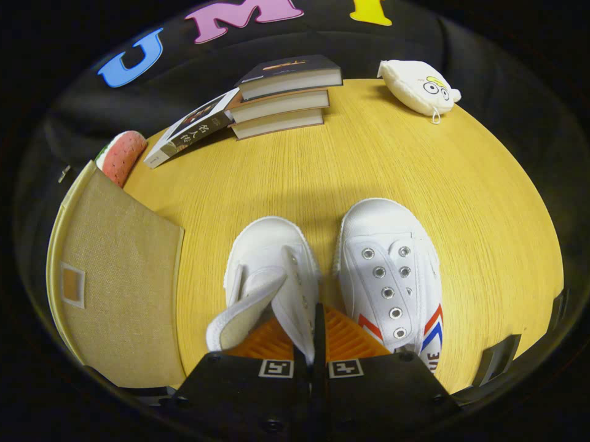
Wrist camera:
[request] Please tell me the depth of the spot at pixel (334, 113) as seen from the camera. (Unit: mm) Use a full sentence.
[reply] From the viewpoint of this photo, the spot at pixel (334, 113) is 325 millimeters away.
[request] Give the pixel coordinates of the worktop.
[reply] (343, 166)
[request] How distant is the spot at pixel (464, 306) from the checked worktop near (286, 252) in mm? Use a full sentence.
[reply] I can't spot any checked worktop.
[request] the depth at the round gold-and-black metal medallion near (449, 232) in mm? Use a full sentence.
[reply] The camera can't see the round gold-and-black metal medallion from here.
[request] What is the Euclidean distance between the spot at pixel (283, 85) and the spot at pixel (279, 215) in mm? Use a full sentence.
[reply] The 3D distance between the spot at pixel (283, 85) and the spot at pixel (279, 215) comes to 236 millimeters.
